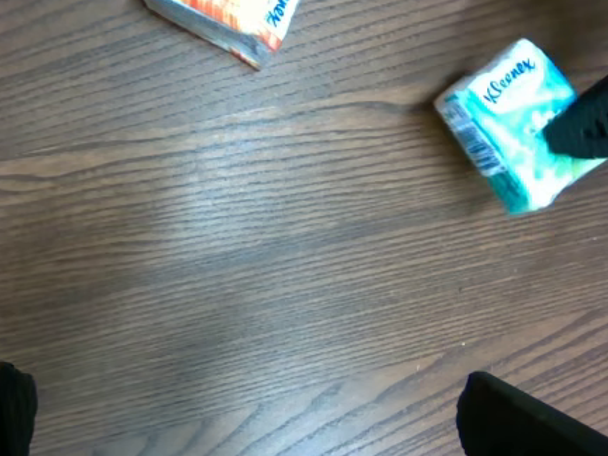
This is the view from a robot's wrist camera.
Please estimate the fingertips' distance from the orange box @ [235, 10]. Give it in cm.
18.3 cm

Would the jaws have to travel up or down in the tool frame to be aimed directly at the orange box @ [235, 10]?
up

